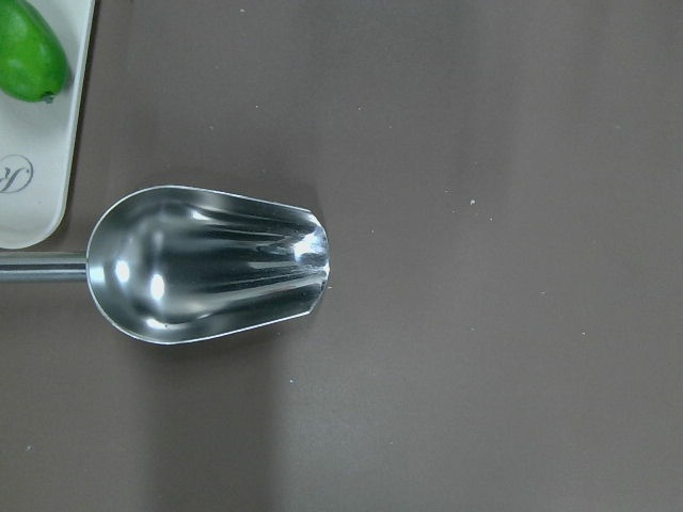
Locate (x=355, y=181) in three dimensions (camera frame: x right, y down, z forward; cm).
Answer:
(0.9, -5.0, 33.8)

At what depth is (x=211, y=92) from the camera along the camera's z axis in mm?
335

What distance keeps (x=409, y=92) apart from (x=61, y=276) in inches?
9.91

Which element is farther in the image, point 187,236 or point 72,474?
point 72,474

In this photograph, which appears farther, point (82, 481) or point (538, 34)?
point (82, 481)

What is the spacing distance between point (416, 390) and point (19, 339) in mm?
282

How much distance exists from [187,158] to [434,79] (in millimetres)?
177

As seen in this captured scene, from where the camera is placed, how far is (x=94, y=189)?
1.115 ft

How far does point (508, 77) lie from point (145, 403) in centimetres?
33.8

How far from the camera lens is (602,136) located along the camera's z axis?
335mm

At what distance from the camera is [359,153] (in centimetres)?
33.7

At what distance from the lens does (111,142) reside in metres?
0.338

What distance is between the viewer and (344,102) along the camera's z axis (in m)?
0.334

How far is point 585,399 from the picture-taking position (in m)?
0.347

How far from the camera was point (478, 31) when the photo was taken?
1.084 feet

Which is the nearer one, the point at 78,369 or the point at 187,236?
the point at 187,236

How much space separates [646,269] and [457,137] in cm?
16.0

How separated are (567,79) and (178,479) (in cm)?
38.8

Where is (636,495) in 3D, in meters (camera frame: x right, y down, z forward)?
(0.210, 0.173, 0.352)

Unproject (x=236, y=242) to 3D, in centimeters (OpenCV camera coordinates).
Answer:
(-7.1, -0.8, 33.1)

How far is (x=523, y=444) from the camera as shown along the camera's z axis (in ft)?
1.148
